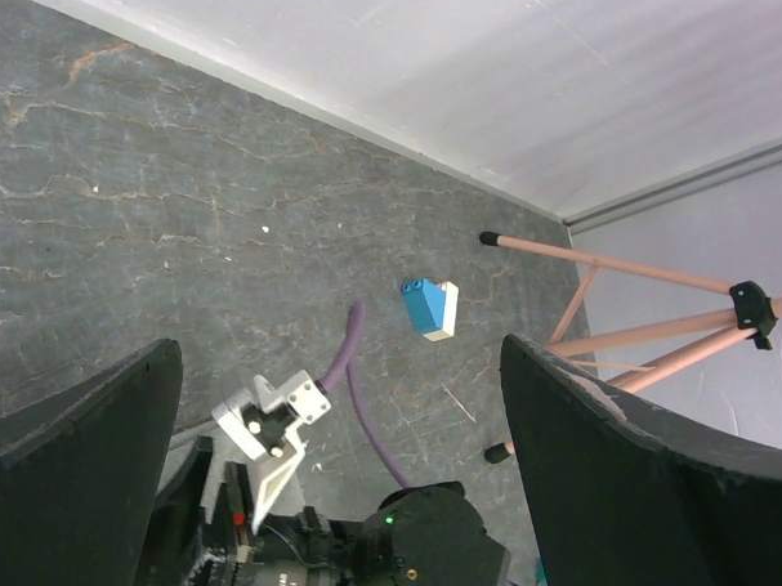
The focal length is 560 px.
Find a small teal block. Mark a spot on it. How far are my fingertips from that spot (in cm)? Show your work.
Where the fingertips would meet: pixel (337, 348), depth ≈ 14.9 cm
Small teal block: pixel (425, 296), depth ≈ 62.0 cm
Ahead = object depth - fingertip depth = 62.0 - 14.9 = 47.1 cm
Right of the fingertips ≈ 9.2 cm
Down from the fingertips ≈ 0.2 cm
Total distance = sqrt(ahead^2 + right^2 + down^2) = sqrt(47.1^2 + 9.2^2 + 0.2^2) = 48.0 cm
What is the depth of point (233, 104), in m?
0.553
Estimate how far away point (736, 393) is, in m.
0.793
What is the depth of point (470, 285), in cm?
73.3
